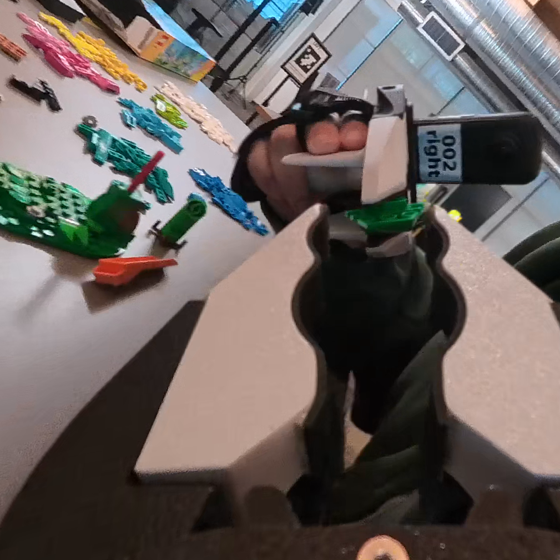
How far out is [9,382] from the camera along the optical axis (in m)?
0.201

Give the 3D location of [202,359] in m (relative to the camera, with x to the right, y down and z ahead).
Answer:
(-0.012, 0.014, 0.086)

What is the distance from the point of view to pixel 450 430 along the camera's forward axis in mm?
68

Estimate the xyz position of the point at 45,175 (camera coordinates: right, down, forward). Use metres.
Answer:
(-0.144, -0.071, 0.330)

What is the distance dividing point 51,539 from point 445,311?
0.077 m

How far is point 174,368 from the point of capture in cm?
8.5

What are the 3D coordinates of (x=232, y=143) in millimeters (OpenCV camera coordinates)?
(-69, -244, 809)

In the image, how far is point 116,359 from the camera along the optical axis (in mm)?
246

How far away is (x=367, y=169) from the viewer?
0.166m

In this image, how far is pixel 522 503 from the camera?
60 millimetres

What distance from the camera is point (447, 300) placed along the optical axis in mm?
95

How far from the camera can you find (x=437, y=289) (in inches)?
3.93

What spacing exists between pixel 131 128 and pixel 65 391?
14.45 inches

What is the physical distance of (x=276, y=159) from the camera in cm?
24.7
